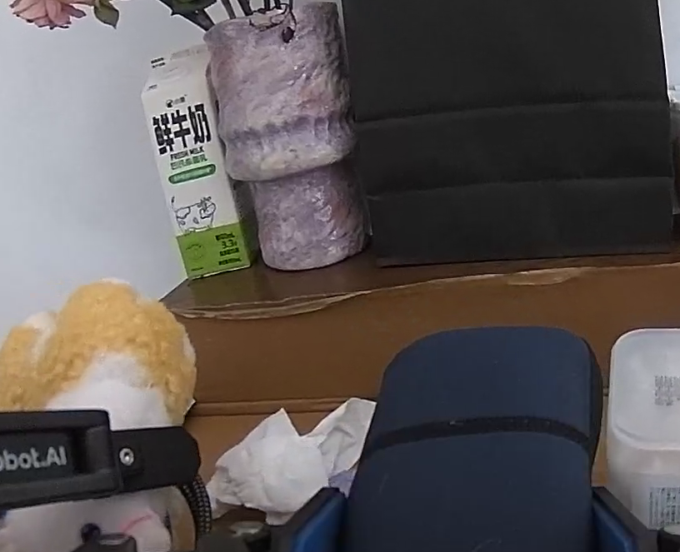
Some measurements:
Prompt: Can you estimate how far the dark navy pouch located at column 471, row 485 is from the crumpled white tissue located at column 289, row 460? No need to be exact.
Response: About 15cm

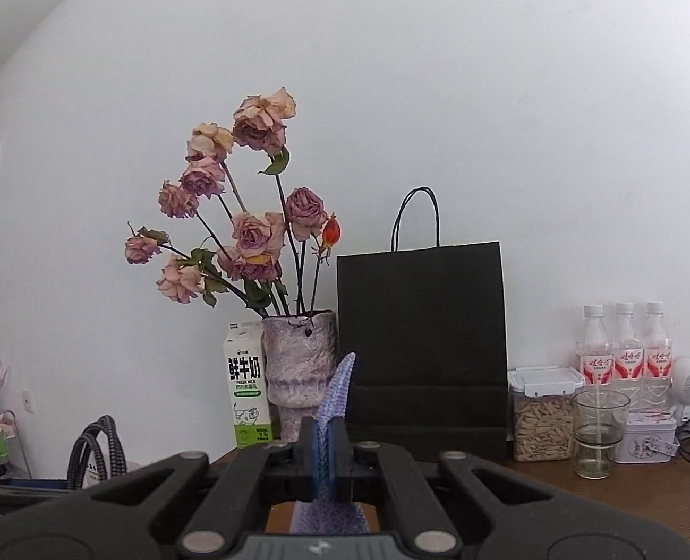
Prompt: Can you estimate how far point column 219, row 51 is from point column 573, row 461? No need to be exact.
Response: About 108cm

